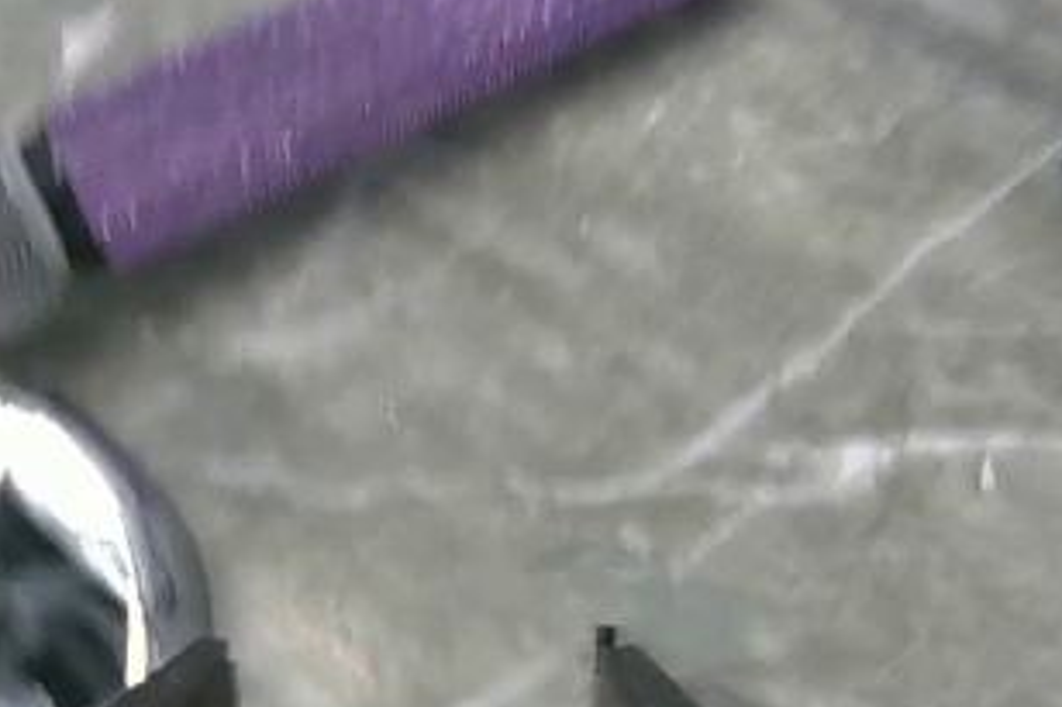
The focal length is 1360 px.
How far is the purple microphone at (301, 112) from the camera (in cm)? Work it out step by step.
True span ≈ 3.9 cm
Edge pixels: (262, 20), (327, 172)
Apparent span = √((327 − 262)² + (172 − 20)²) = 165 px
Distance from the camera = focal length × true span / apparent span = 1360 × 3.9 / 165 = 32.1 cm
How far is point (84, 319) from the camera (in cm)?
34.3
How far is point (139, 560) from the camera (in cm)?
30.5
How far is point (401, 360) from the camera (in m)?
0.335
